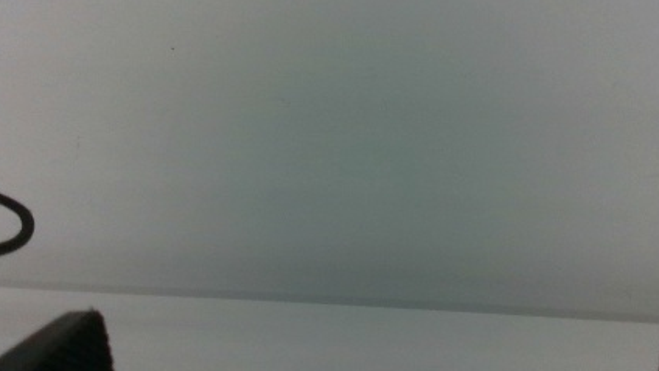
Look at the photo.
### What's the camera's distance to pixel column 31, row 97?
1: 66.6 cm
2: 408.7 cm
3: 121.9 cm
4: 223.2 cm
1

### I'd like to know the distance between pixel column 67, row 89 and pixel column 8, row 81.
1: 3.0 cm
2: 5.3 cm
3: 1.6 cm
2

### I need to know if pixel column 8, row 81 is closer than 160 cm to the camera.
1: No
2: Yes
2

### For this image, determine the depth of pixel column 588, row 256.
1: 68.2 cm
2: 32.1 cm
1

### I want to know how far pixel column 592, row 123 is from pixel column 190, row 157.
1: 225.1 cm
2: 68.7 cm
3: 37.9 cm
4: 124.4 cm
3

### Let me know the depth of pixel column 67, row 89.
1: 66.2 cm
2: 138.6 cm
1

